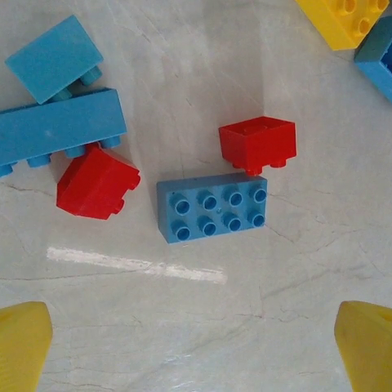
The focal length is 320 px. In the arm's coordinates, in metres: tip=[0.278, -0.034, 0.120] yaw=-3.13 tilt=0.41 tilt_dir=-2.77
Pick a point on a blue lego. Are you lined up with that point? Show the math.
Blue lego: pixel (212, 205)
Going straight down, the gripper lands at: (123, 206)
Error right in the picture: about 0.045 m
Error up in the picture: about 0.002 m
Picture right, in the arm's axes = (cos(yaw), sin(yaw)) = (cos(-3.13), sin(-3.13)) = (-1.000, -0.012)
Picture up, in the arm's axes = (-sin(yaw), cos(yaw)) = (0.012, -1.000)
Move = error right * picture right + error up * picture up = 0.045 * (-1.000, -0.012) + 0.002 * (0.012, -1.000) = (-0.045, -0.003) m
Target = tip + move = (0.278, -0.034) + (-0.045, -0.003) = (0.233, -0.037) m
Distance to move = sqrt((-0.045)^2 + (-0.003)^2) = 0.045 m
Lined up (within 0.02 m)? 0.045 >= 0.02, so no
